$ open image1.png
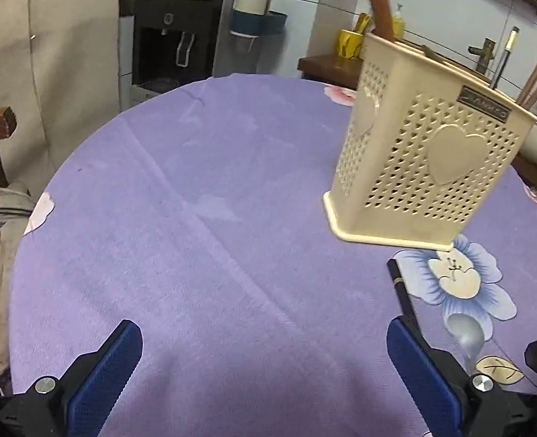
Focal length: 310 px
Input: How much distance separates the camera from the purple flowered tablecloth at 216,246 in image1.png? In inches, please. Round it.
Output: The distance from the camera to the purple flowered tablecloth at 216,246 in image1.png is 9 inches.
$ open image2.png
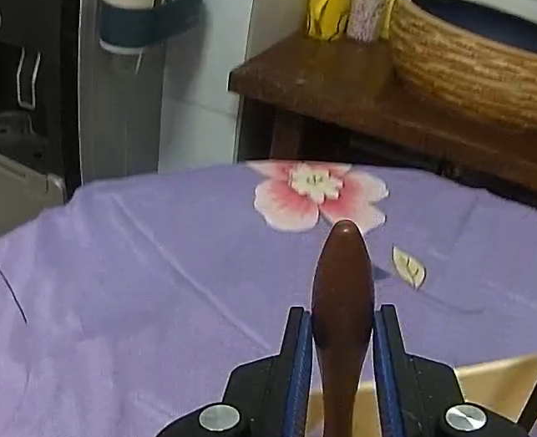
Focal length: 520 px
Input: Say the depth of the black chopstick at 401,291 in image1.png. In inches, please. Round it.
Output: In camera coordinates, the black chopstick at 401,291 in image1.png has a depth of 8 inches.
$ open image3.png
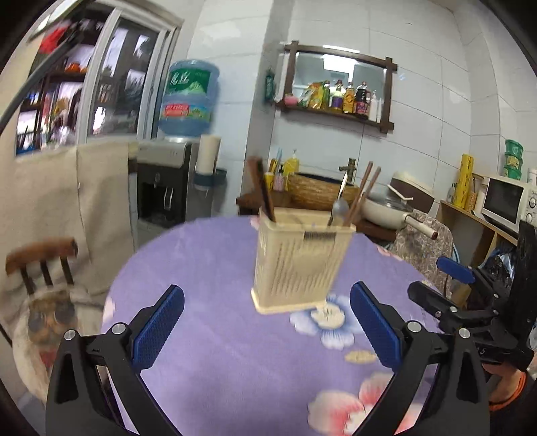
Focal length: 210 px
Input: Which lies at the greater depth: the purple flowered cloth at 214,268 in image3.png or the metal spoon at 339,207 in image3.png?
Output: Out of the purple flowered cloth at 214,268 in image3.png and the metal spoon at 339,207 in image3.png, the one further from the camera is the purple flowered cloth.
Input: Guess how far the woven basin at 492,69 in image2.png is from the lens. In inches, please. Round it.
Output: Measured from the camera, the woven basin at 492,69 in image2.png is 26 inches away.
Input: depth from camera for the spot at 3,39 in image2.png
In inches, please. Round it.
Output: The spot at 3,39 in image2.png sits 27 inches from the camera.
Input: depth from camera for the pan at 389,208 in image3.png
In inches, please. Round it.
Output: The depth of the pan at 389,208 in image3.png is 32 inches.
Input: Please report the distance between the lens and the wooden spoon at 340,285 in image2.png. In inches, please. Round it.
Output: In camera coordinates, the wooden spoon at 340,285 in image2.png has a depth of 5 inches.
